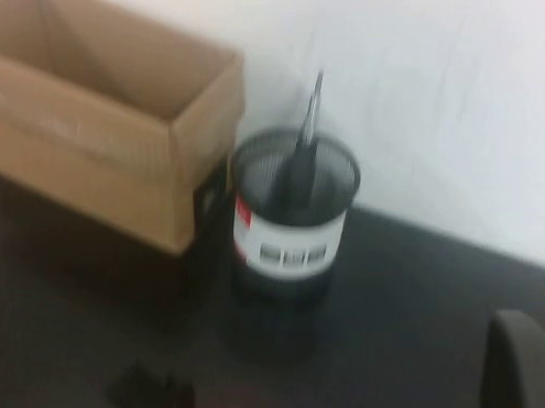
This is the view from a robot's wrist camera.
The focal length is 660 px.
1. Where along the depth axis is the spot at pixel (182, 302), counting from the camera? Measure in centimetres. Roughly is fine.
Estimated at 55 centimetres.
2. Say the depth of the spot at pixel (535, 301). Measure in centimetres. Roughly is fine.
57 centimetres or so.
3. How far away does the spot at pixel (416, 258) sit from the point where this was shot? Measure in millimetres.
The camera is 618 millimetres from the spot at pixel (416, 258).
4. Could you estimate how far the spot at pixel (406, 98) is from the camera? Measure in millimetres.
Depth: 541 millimetres.
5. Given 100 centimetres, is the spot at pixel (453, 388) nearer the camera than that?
Yep.
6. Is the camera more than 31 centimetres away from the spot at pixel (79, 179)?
Yep.
